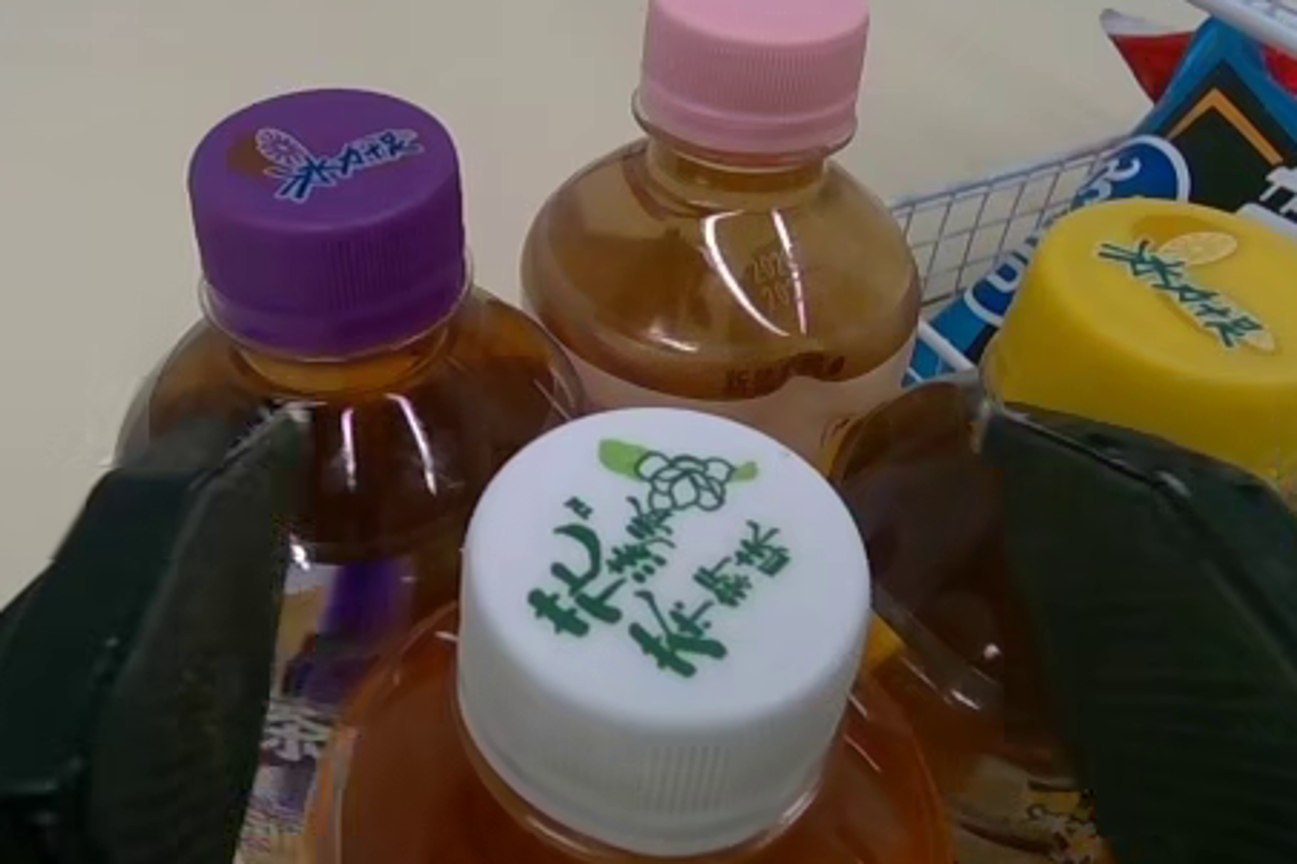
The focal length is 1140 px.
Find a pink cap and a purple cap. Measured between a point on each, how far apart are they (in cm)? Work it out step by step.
Pink cap: pixel (753, 55), depth ~ 14.1 cm
Purple cap: pixel (325, 193), depth ~ 11.4 cm
Difference in the image plane ~ 5.2 cm
Depth difference = 14.1 - 11.4 = 2.7 cm
Total distance = sqrt(difference in the image plane**2 + depth difference**2) = sqrt(5.2**2 + 2.7**2) = 5.9 cm
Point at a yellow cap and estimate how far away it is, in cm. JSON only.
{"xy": [1180, 322], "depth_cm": 10.0}
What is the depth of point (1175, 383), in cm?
9.6
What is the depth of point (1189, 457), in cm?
8.2
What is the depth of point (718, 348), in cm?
15.7
